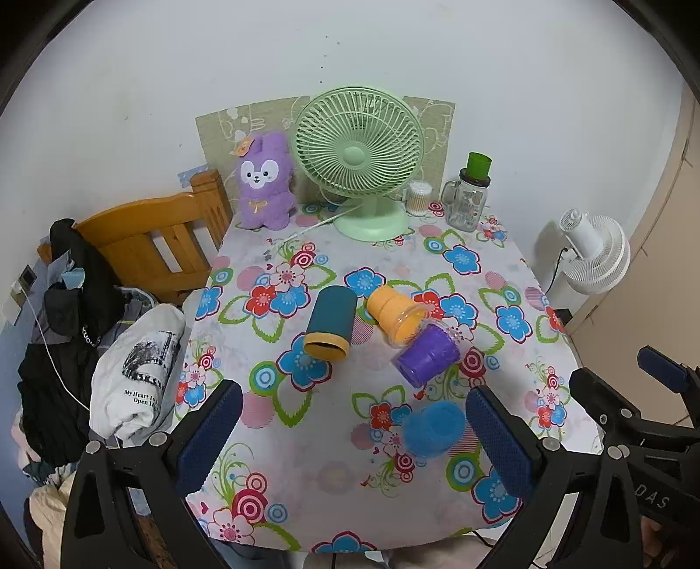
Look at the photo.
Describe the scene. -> A table with a floral cloth stands against a white wall, with several colorful cups in the middle and a few items along the back edge. Clothes are piled on a piece of furniture to the left, and a white appliance is to the right. Black gripper parts reach in from the bottom and right.
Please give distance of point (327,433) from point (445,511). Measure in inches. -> ~7.7 inches
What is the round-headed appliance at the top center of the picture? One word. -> Fan
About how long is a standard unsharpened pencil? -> About 19 cm
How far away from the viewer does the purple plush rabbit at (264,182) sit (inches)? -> ~20.1 inches
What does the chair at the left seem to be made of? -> It seems to be made of wood.
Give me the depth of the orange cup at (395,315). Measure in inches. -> ~14.7 inches
